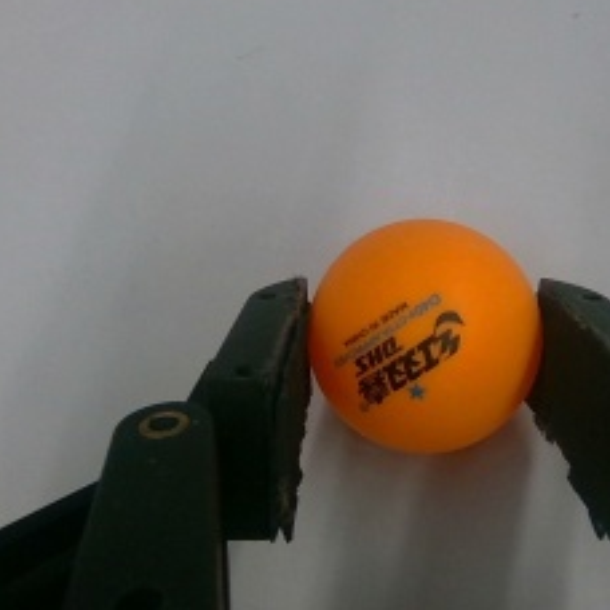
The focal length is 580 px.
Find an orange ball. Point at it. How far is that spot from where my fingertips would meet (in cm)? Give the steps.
Where the fingertips would meet: pixel (421, 327), depth ≈ 11.4 cm
Orange ball: pixel (426, 333), depth ≈ 7.6 cm
Forward = object depth - fingertip depth = 7.6 - 11.4 = -3.8 cm
Right of the fingertips ≈ -0.2 cm
Down from the fingertips ≈ -0.2 cm
Distance = sqrt(forward^2 + right^2 + down^2) = sqrt((-3.8)^2 + (-0.2)^2 + (-0.2)^2) = 3.8 cm
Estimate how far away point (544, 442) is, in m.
0.117
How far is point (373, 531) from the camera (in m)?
0.114
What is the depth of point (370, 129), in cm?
14.8
